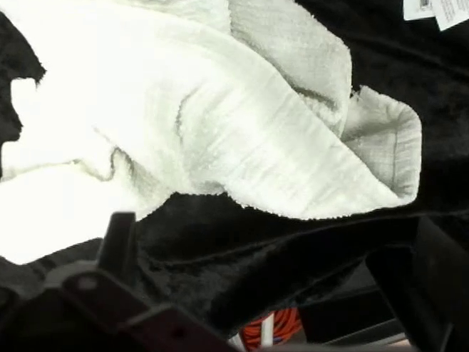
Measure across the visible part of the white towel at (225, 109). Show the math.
Physical size ≈ 24.2 cm
Opposite edges: (16, 113), (409, 106)
Size in the image = sqrt((409 - 16)^2 + (113 - 106)^2) = 393 px
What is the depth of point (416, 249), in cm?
15.9
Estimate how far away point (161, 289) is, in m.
0.380
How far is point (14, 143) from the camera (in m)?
0.334
